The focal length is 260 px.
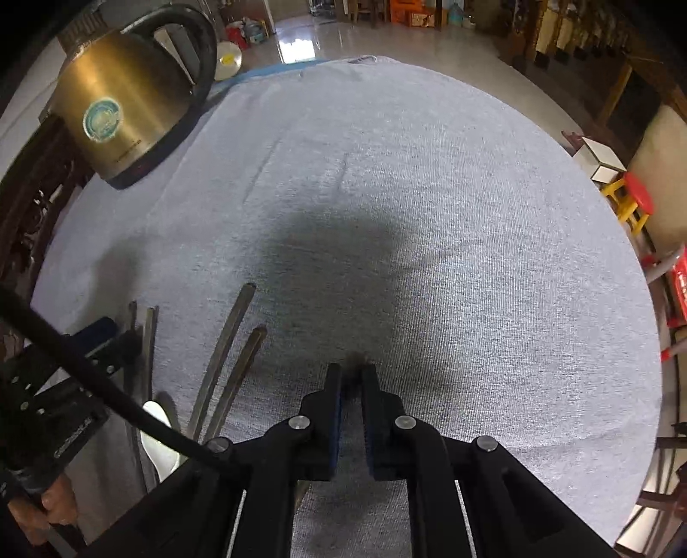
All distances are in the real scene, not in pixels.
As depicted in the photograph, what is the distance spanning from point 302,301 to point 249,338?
0.04 meters

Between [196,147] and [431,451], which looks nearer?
[431,451]

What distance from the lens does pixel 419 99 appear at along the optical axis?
19.3 cm

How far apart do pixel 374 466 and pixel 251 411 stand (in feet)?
0.28

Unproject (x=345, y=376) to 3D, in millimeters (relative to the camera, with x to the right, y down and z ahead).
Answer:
(-1, 37, 129)

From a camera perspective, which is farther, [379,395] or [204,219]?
[204,219]

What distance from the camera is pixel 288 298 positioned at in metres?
0.14

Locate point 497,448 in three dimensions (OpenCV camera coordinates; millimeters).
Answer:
(49, 47, 66)

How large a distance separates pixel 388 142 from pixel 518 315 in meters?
0.15

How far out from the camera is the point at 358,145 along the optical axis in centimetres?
17.6

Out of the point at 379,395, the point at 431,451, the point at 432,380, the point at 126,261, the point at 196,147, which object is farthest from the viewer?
the point at 196,147

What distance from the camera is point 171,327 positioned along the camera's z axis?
5.77 inches

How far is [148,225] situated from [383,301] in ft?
0.69

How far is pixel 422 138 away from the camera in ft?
0.57

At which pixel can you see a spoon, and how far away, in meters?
(162, 455), 0.118 meters

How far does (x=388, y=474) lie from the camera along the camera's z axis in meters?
0.07

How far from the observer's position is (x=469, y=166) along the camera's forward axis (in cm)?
16.2

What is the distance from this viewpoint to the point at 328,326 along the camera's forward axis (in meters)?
0.14
